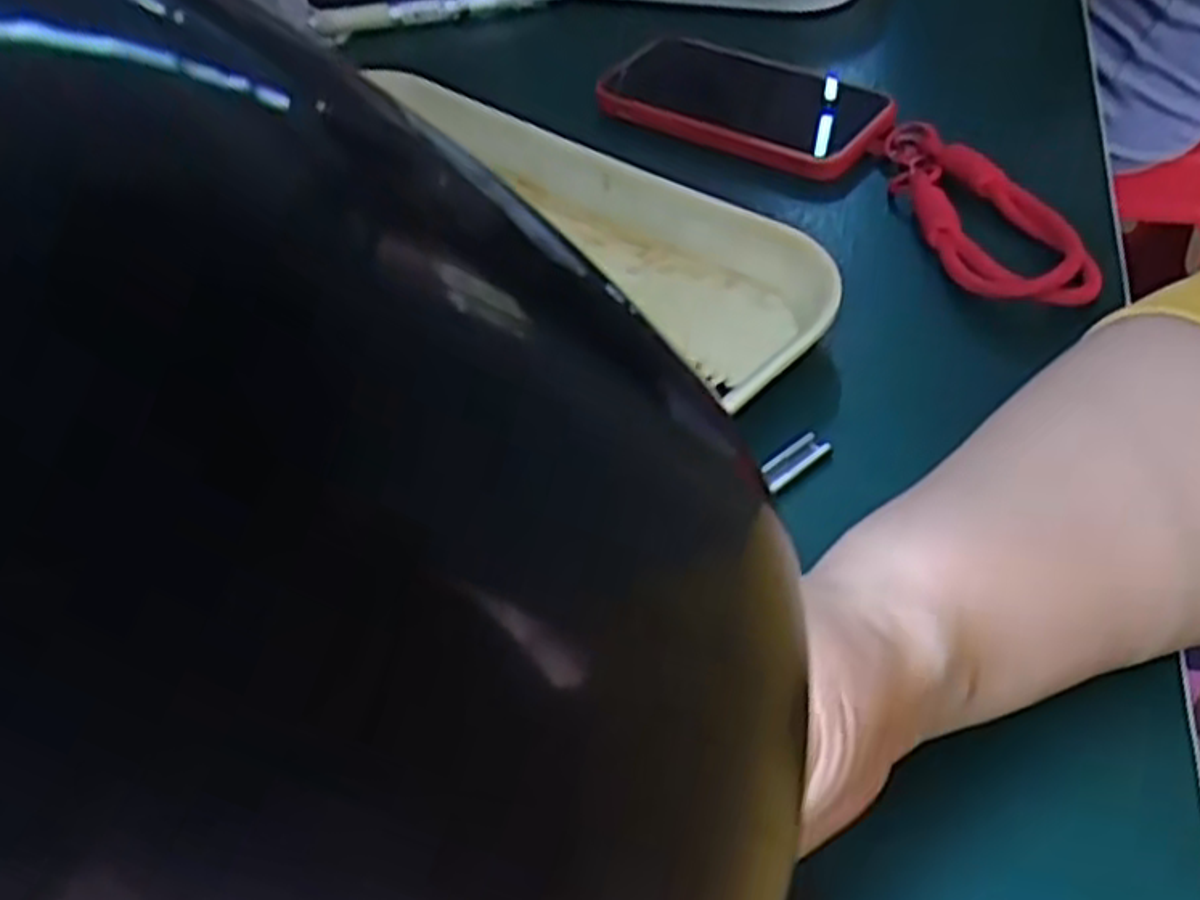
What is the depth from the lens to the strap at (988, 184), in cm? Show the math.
Opposite edges: (882, 143), (1092, 304)
Physical size across the view: about 10.9 cm
Size in pixels = sqrt((1092 - 882)^2 + (304 - 143)^2) = 265 px
Focal length: about 1040 px
Distance from the camera = focal length * physical size / size in pixels = 1040 * 10.9 / 265 = 42.8 cm
